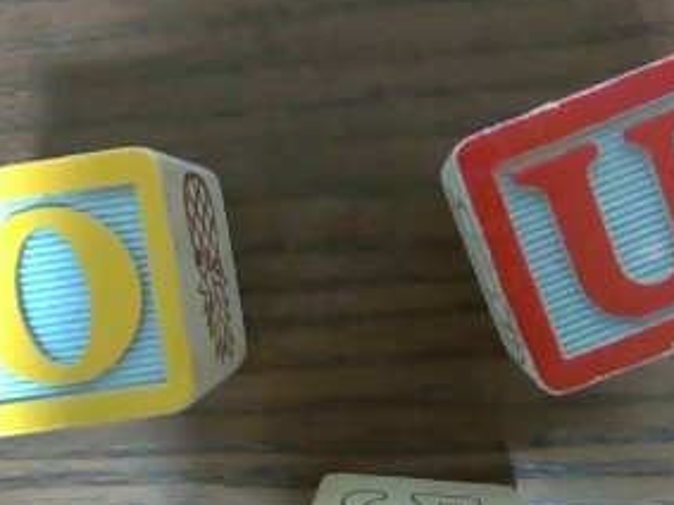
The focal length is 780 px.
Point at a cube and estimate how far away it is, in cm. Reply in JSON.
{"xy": [72, 251], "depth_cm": 8.5}
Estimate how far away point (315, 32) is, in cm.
11.0
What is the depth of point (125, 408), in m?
0.087
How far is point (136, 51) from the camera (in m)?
0.111
